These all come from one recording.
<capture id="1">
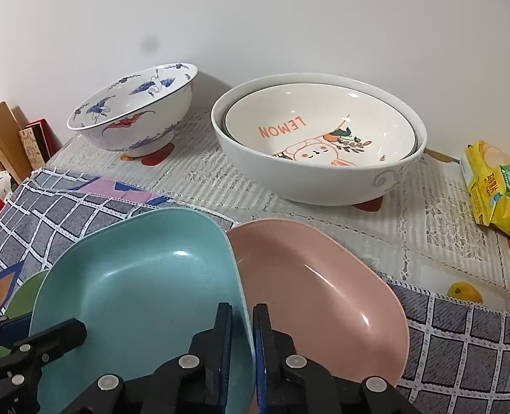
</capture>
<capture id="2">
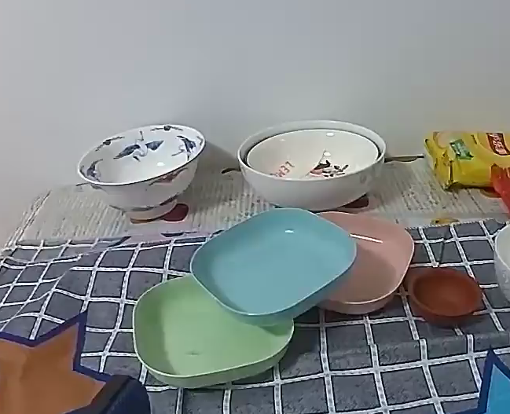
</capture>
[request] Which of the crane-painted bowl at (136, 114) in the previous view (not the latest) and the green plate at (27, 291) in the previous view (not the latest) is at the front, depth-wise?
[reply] The green plate.
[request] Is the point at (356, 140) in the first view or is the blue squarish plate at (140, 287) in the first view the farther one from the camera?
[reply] The point at (356, 140) in the first view.
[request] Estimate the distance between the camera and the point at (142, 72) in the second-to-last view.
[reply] 0.340m.
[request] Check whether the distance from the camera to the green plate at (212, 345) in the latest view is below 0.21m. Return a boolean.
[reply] False
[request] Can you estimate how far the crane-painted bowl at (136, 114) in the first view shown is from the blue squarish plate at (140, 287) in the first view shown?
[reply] 0.176m.
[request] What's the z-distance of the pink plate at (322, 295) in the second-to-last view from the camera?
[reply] 0.155m.
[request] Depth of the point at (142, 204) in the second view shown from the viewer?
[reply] 0.612m.
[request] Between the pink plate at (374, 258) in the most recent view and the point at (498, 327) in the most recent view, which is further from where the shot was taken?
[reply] The pink plate at (374, 258) in the most recent view.
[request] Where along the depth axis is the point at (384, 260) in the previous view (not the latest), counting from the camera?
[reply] 0.171m.
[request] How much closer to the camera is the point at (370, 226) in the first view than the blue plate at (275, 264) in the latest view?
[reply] 0.272m.
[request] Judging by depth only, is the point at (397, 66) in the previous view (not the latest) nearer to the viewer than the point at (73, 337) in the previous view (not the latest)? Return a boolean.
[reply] False
